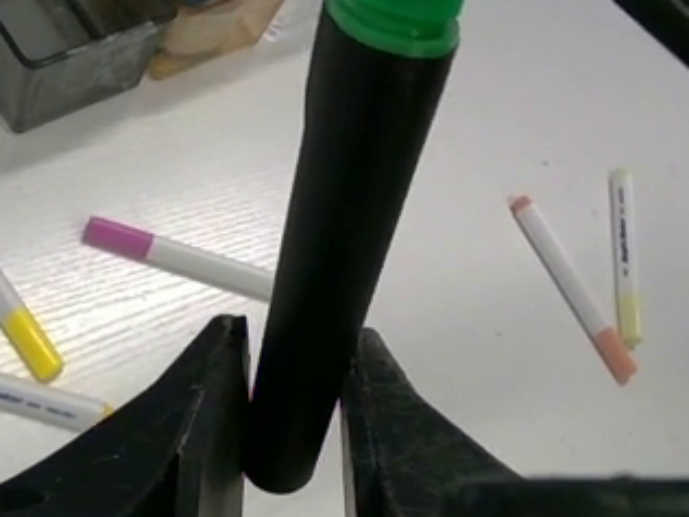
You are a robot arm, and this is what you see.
distance camera the point at <581, 70>
[1] 60.2cm [2] 18.0cm [3] 33.0cm
1
Is the point at <343, 193> farther from the camera than the point at <203, 59>, or is it the other way around?
[1] the point at <203, 59> [2] the point at <343, 193>
1
For the log: distance between the point at <343, 193> and the point at <203, 59>?
[1] 37.9cm [2] 17.9cm [3] 26.0cm
1
I'd like the distance from the camera to the point at <332, 138>.
[1] 5.3cm [2] 9.9cm
2
